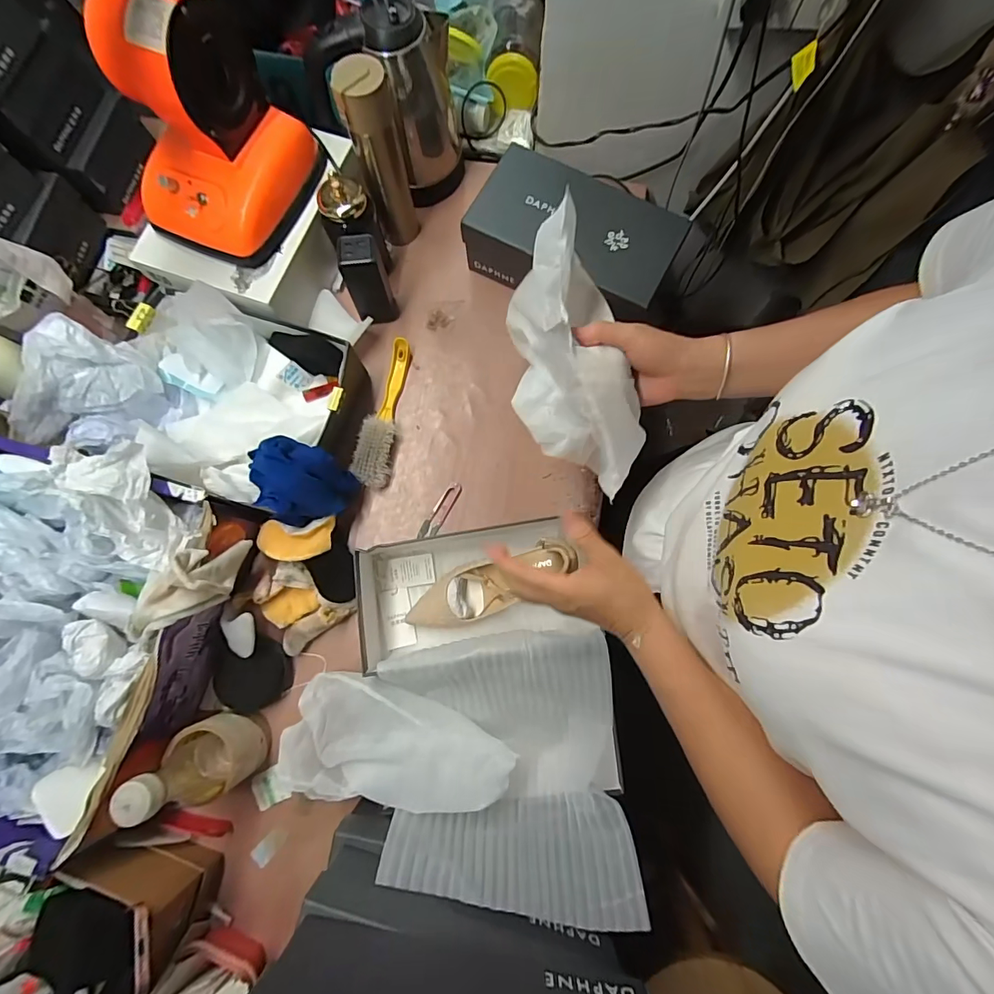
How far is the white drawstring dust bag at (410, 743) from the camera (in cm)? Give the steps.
Edge pixels: (280, 737), (509, 783)
Actual span across the line of sight ≈ 28.0 cm
Span in pixels = √((509 - 280)² + (783 - 737)²) = 234 px
Focal length ≈ 440 px
Distance from the camera = focal length × actual span / span in pixels = 440 × 28.0 / 234 = 52.6 cm
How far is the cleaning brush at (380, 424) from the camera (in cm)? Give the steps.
Edge pixels: (403, 338), (366, 487)
Actual span across the line of sight ≈ 23.6 cm
Span in pixels = √((403 - 366)² + (487 - 338)²) = 154 px
Distance from the camera = focal length × actual span / span in pixels = 440 × 23.6 / 154 = 67.4 cm
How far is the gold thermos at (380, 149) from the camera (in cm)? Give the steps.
Edge pixels: (350, 54), (406, 245)
Actual span across the line of sight ≈ 28.9 cm
Span in pixels = √((406 - 350)² + (245 - 54)²) = 199 px
Distance from the camera = focal length × actual span / span in pixels = 440 × 28.9 / 199 = 63.9 cm
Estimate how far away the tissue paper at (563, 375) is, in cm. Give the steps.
Edge pixels: (538, 227), (623, 484)
Actual span across the line of sight ≈ 25.1 cm
Span in pixels = √((623 - 538)² + (484 - 227)²) = 271 px
Distance from the camera = focal length × actual span / span in pixels = 440 × 25.1 / 271 = 40.8 cm
